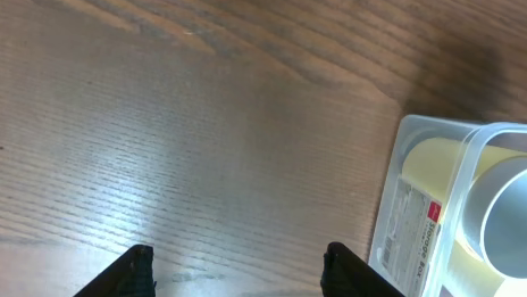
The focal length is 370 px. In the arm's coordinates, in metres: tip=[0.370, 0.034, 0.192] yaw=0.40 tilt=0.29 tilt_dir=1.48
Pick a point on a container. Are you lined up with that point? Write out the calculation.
Container: at (423, 205)
Going straight down, the gripper lands at: (193, 123)
Error right in the image ≈ 0.155 m
Error up in the image ≈ -0.047 m
Image right, in the arm's axes = (cos(yaw), sin(yaw)) = (cos(0.40), sin(0.40)) = (0.921, 0.389)
Image up, in the arm's axes = (-sin(yaw), cos(yaw)) = (-0.389, 0.921)
Move = error right × image right + error up × image up = 0.155 × (0.921, 0.389) + (-0.047) × (-0.389, 0.921) = (0.161, 0.017) m
Target = tip + move = (0.370, 0.034) + (0.161, 0.017) = (0.531, 0.051) m
Distance to move = √(0.161² + 0.017²) = 0.162 m
Lined up (within 0.02 m)? 0.162 ≥ 0.02, so no
